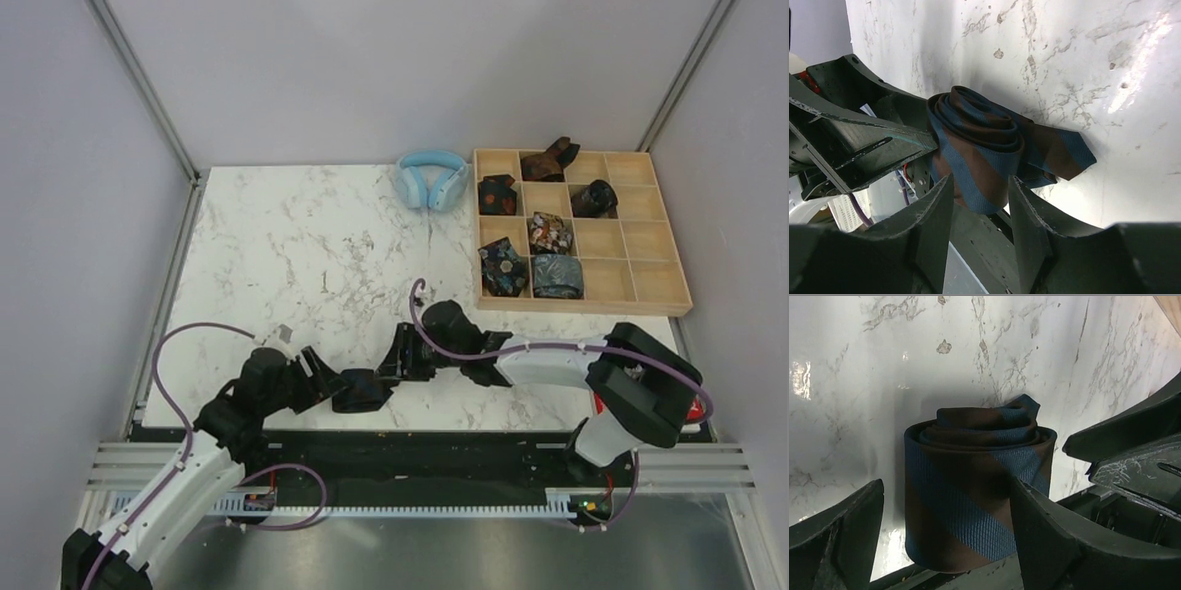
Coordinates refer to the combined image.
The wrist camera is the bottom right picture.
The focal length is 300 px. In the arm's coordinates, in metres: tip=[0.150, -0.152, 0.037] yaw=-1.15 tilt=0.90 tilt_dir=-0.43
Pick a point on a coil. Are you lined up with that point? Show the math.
Coil: pixel (975, 492)
Going straight down, the gripper lands at: (945, 485)
Gap right in the picture ~ 0.005 m
Gap up in the picture ~ -0.001 m
Picture right, in the arm's axes = (cos(yaw), sin(yaw)) = (cos(-1.15), sin(-1.15)) = (0.408, -0.913)
Picture up, in the arm's axes = (-sin(yaw), cos(yaw)) = (0.913, 0.408)
Move = gap right * picture right + gap up * picture up = 0.005 * (0.408, -0.913) + (-0.001) * (0.913, 0.408) = (0.001, -0.005) m
Target = tip + move = (0.150, -0.152) + (0.001, -0.005) = (0.151, -0.157) m
Distance to move = sqrt(0.001**2 + (-0.005)**2) = 0.005 m
Lined up (within 0.02 m)? 0.005 < 0.02, so yes
